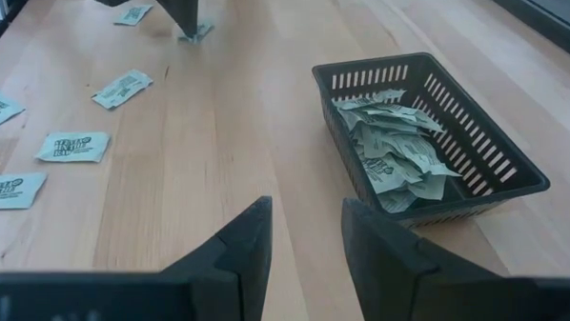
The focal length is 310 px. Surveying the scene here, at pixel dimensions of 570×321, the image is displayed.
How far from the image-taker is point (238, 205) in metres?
0.24

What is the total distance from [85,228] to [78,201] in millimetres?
28

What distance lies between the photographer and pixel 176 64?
371 millimetres

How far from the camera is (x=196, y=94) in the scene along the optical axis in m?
0.33

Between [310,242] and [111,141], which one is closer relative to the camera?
[310,242]

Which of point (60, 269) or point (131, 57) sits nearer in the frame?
point (60, 269)

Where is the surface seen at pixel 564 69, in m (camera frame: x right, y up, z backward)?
(0.322, 0.105, -0.358)

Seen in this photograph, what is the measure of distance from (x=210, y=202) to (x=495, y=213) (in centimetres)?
22.3

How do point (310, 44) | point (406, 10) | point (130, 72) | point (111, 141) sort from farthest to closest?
point (406, 10)
point (310, 44)
point (130, 72)
point (111, 141)

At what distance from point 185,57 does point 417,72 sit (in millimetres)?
267

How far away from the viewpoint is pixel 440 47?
392mm

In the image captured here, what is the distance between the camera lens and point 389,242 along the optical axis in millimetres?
72

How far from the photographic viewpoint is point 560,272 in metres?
0.21

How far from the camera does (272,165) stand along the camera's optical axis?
27.1 centimetres

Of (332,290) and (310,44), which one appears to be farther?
(310,44)

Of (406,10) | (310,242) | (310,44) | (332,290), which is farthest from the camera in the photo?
(406,10)

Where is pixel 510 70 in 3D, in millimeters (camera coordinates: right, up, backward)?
(261, 105, -359)

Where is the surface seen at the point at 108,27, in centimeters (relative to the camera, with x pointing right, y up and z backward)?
(-25.1, 18.9, -43.1)

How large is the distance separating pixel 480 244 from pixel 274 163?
0.17 m

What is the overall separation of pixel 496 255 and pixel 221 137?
0.786 ft

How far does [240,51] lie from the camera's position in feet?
1.27

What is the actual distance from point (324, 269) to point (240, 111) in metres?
0.18

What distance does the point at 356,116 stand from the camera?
0.851 ft
